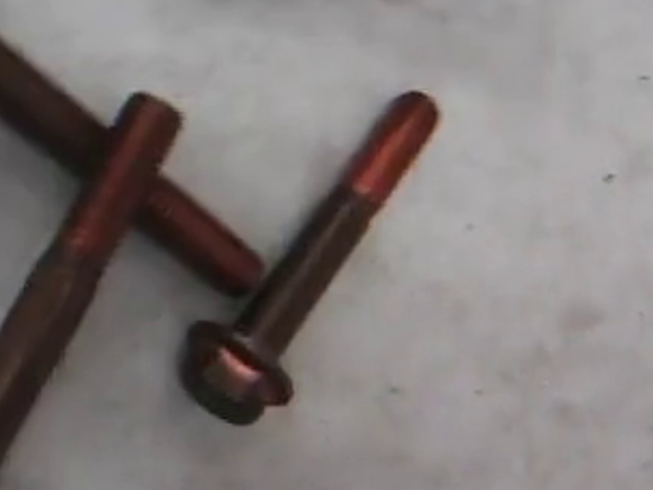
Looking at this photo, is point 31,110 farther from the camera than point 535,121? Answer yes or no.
No.

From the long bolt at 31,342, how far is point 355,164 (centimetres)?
7.1

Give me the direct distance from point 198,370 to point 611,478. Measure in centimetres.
11.3

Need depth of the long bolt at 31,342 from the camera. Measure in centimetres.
15.1

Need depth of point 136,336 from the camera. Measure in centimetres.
17.4

